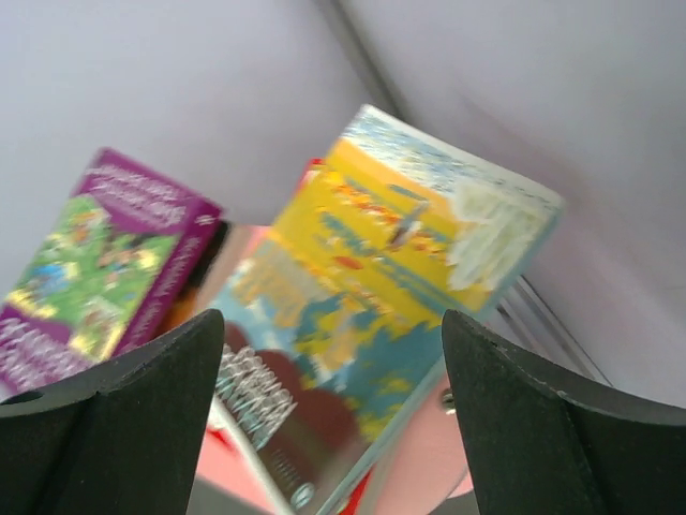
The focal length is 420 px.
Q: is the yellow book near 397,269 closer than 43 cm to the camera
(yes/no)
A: yes
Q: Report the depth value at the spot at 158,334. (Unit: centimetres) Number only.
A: 29.4
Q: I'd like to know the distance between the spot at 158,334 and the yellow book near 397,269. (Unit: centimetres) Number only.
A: 18.3
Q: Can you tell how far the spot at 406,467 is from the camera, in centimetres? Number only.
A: 21.8
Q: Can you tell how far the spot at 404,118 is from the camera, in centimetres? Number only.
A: 59.7
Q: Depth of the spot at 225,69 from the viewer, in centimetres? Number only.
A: 47.1
